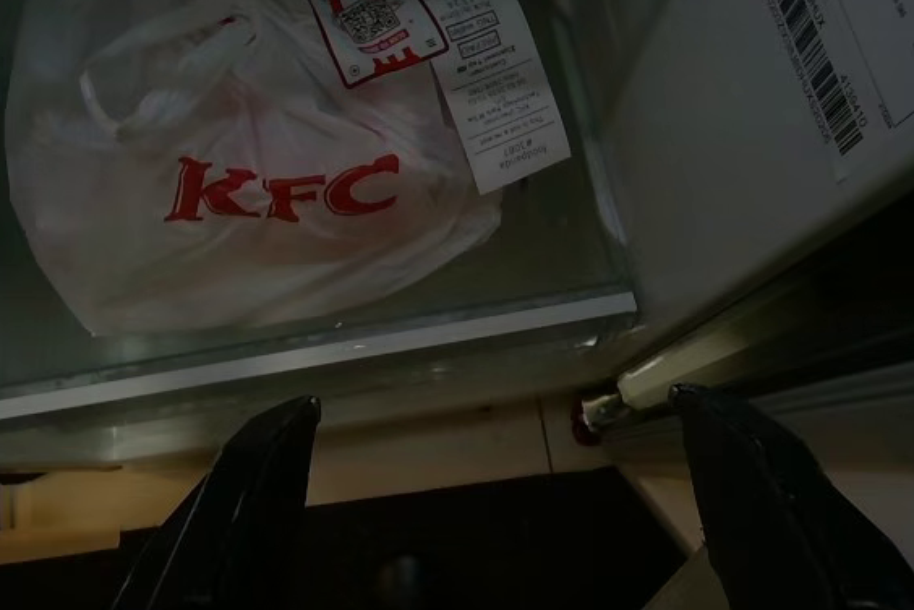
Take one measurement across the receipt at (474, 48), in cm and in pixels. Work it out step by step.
Physical span ≈ 5.1 cm
Edge pixels: (433, 64), (528, 28)
Apparent span = sqrt((528 - 433)^2 + (64 - 28)^2) = 102 px
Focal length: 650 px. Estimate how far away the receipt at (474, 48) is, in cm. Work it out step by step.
Depth = focal length * physical span / apparent span = 650 * 5.1 / 102 = 32.5 cm
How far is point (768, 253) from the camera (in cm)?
21.5
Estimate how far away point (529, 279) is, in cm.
37.6
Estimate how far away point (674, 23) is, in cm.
25.4
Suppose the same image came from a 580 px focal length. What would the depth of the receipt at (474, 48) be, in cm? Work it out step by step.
Depth = focal length * physical span / apparent span = 580 * 5.1 / 102 = 29.0 cm
